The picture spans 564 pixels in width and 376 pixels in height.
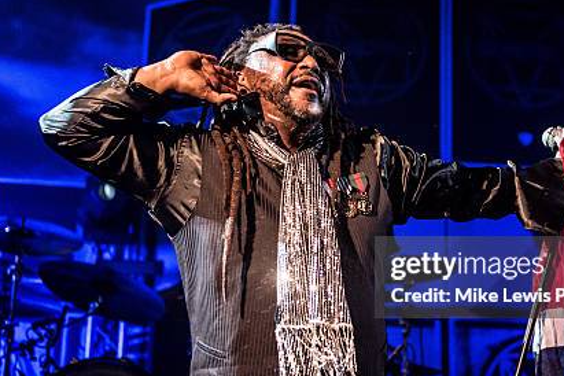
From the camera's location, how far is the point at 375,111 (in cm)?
462

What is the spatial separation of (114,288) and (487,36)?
238 cm

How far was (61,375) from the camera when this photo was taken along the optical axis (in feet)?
12.9

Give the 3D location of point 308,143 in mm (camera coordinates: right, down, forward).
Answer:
(70, -120, 2327)

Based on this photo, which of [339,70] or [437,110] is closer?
[339,70]

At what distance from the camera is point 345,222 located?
7.11 ft

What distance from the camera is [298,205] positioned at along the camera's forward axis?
6.92ft

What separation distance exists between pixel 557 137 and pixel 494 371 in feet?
7.30

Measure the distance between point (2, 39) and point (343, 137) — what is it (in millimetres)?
2676

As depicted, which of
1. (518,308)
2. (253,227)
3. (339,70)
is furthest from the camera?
(518,308)

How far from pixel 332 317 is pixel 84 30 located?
2960 mm

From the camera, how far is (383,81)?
4.63 metres

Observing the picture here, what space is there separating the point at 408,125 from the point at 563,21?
1.03 m

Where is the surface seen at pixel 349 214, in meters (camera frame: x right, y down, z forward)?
(0.17, 0.07, 2.18)

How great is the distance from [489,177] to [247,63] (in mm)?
743

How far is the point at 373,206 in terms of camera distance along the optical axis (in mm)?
2205

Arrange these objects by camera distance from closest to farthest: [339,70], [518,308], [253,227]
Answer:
[253,227]
[339,70]
[518,308]

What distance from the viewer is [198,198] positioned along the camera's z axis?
6.93 feet

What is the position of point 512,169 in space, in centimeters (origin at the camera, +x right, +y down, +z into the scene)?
(64, -5, 241)

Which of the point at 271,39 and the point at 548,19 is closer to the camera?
the point at 271,39

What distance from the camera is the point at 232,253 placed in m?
2.03

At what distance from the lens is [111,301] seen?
160 inches

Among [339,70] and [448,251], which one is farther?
[448,251]
